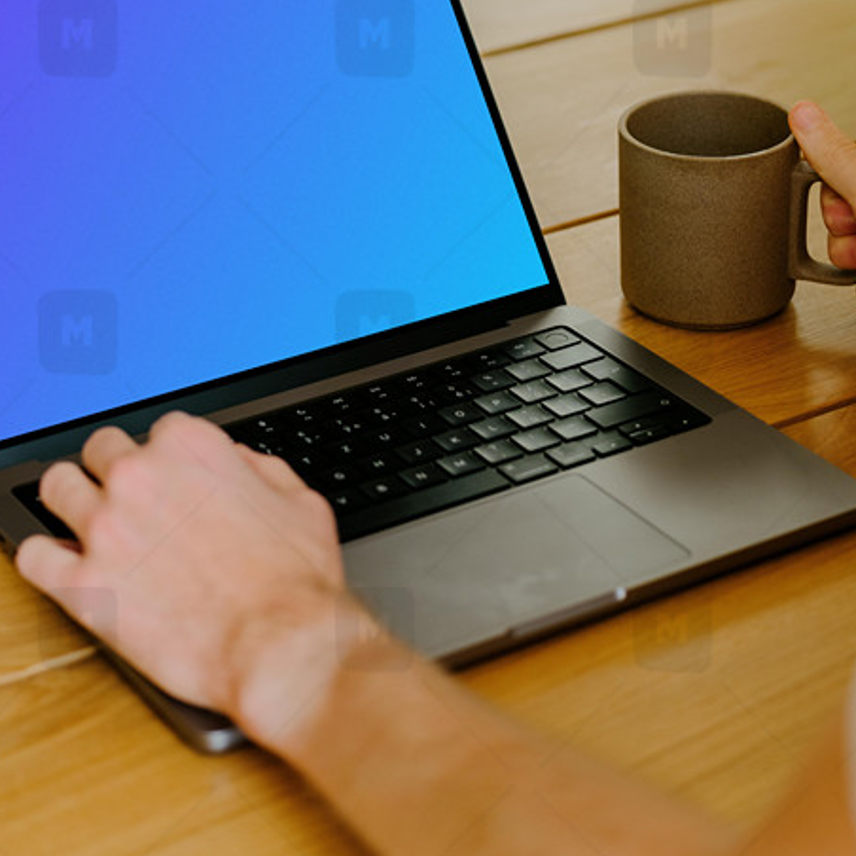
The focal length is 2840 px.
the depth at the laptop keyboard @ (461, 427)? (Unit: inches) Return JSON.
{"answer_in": 40.5}

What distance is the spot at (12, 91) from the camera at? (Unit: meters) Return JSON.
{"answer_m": 1.056}

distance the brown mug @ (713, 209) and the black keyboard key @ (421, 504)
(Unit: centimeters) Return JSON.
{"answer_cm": 18.6}

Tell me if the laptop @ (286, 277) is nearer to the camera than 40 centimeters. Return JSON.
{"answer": false}

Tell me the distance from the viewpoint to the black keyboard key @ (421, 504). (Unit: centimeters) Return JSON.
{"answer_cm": 98.8}

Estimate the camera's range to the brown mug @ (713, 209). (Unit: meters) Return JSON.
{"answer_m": 1.089}

